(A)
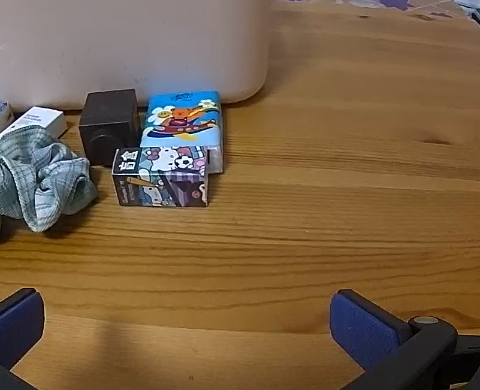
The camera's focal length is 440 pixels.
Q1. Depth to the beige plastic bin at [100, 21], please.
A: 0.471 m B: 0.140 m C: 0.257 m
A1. C

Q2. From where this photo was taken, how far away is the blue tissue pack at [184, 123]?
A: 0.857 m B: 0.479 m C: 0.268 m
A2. C

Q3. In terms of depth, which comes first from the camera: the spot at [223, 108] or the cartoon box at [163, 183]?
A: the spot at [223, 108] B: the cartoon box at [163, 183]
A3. B

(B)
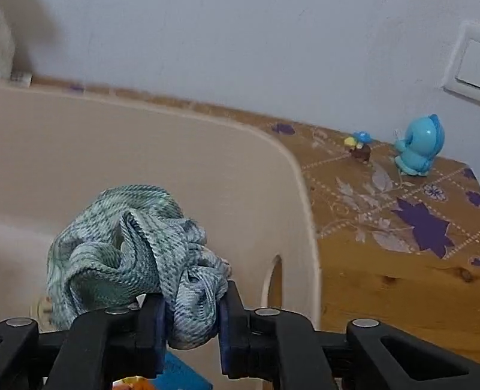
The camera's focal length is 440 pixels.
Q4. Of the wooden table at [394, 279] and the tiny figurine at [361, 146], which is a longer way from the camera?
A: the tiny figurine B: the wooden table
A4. A

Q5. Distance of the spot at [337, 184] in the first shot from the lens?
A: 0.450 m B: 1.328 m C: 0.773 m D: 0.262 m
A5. D

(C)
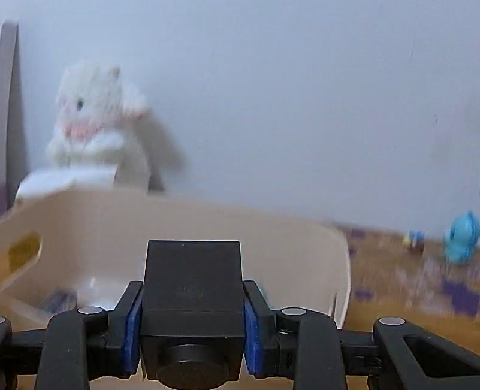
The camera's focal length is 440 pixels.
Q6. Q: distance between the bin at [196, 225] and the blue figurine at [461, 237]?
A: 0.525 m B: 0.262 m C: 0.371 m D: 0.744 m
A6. C

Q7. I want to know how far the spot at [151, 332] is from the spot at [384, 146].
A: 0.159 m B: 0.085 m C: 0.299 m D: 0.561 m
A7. D

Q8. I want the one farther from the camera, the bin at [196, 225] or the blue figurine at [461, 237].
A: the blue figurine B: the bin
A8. A

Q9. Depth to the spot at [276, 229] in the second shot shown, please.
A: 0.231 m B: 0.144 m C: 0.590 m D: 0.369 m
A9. A

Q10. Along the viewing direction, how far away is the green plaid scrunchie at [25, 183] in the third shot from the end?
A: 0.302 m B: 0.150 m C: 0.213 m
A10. C

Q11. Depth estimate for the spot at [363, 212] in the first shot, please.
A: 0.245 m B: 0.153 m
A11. A

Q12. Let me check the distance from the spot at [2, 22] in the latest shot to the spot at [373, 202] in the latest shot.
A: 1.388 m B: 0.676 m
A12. B

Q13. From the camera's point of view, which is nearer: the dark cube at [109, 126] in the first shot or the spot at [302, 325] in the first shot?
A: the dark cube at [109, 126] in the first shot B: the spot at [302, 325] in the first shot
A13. B

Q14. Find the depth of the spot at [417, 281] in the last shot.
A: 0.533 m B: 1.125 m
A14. A

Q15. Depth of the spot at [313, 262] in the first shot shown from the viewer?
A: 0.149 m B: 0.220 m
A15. B

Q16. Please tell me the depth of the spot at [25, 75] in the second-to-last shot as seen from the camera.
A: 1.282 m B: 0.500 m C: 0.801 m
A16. B

